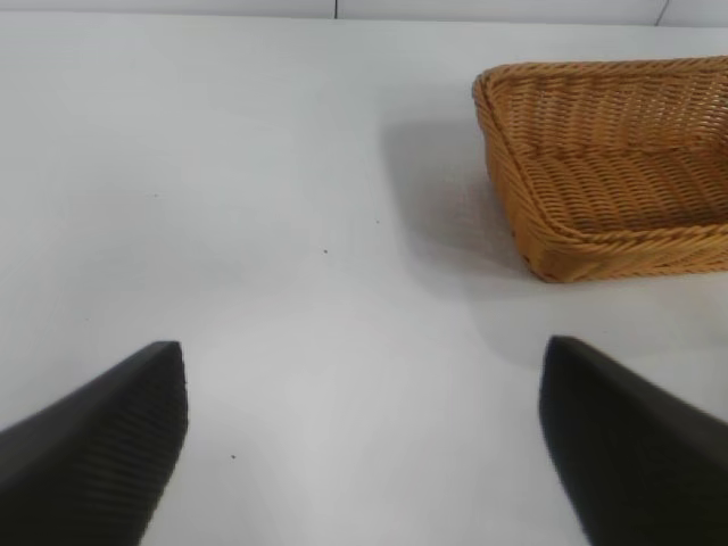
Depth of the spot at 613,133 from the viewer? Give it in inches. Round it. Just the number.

21

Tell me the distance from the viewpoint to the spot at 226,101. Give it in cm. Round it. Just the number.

55

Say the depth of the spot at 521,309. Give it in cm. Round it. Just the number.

43

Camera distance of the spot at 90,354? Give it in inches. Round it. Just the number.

15

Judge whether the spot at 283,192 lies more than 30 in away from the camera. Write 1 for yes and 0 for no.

0

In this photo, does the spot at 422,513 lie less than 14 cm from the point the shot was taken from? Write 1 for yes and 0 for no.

0

